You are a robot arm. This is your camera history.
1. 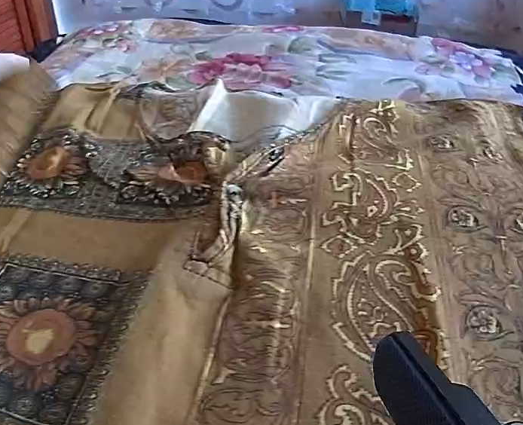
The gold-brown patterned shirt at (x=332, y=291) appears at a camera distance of 22.7 cm.
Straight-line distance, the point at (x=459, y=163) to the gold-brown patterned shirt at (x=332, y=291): 15.2 cm.
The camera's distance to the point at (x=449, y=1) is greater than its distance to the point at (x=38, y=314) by 150.3 cm.
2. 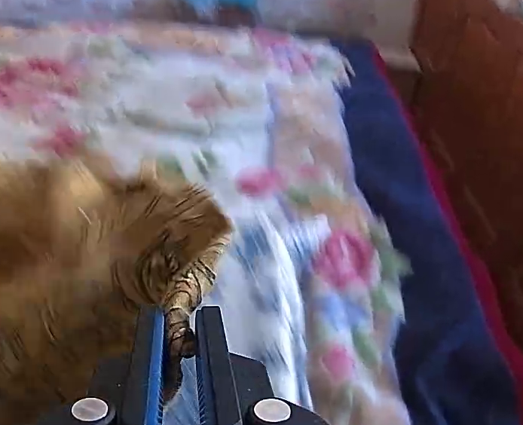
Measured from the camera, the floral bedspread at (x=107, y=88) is 95.8 cm away.
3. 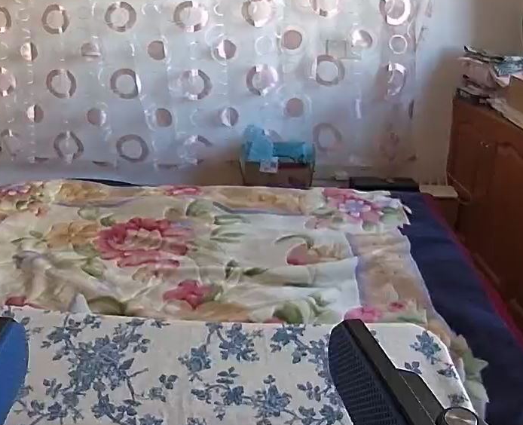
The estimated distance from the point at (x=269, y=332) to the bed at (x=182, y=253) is 68.9 cm.
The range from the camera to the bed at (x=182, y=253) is 110.2 cm.
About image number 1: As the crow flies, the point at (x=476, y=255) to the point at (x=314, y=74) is 88.5 cm.
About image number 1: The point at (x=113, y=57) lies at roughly 117.2 cm from the camera.
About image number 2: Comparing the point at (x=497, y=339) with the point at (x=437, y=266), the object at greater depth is the point at (x=437, y=266).
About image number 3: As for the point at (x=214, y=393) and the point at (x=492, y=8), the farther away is the point at (x=492, y=8).
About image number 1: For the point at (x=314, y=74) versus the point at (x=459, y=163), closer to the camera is the point at (x=459, y=163).
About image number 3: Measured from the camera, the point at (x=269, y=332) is 44.0 cm away.
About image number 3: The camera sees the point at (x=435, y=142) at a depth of 212.2 cm.
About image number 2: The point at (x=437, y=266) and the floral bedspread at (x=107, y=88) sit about 75.1 cm from each other.
